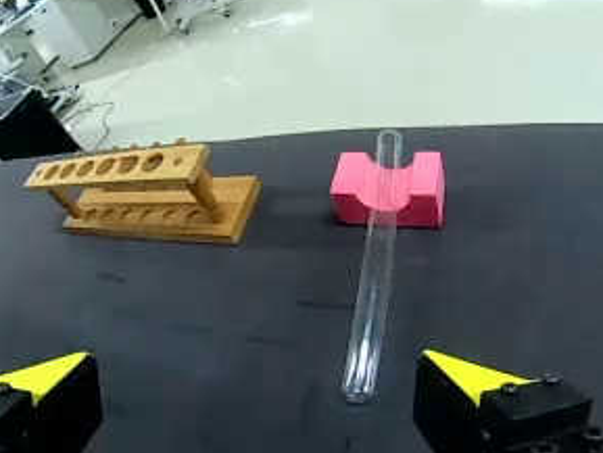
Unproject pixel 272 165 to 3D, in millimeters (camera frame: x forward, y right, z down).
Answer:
(420, -28, -58)

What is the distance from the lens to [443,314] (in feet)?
0.90

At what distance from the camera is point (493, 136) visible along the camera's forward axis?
351 millimetres

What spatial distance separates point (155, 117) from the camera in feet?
7.59

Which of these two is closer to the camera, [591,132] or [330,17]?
[591,132]

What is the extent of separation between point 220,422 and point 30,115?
84.20 inches

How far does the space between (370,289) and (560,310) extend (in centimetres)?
13.2

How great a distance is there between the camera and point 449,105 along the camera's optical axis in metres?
1.64

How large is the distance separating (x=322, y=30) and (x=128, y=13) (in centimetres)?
236.3

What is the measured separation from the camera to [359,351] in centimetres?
27.4

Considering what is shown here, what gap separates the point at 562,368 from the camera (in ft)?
0.73

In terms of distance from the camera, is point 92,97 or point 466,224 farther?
point 92,97

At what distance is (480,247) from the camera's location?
29.4cm

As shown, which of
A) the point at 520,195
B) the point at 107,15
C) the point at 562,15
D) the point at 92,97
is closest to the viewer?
the point at 520,195

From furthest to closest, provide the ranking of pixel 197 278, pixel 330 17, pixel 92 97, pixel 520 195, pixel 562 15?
1. pixel 92 97
2. pixel 330 17
3. pixel 562 15
4. pixel 197 278
5. pixel 520 195

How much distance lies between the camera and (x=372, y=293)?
29.7cm

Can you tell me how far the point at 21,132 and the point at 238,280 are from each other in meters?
2.06

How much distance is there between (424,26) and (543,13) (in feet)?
2.15

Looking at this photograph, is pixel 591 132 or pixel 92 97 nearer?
pixel 591 132

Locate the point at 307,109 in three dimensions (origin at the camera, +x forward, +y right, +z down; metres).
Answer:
(1.904, 0.031, -0.515)

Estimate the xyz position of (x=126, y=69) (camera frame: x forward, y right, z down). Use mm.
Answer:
(2965, -1300, -1167)

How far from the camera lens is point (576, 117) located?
54.56 inches

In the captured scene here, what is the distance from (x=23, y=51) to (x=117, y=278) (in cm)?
393.2
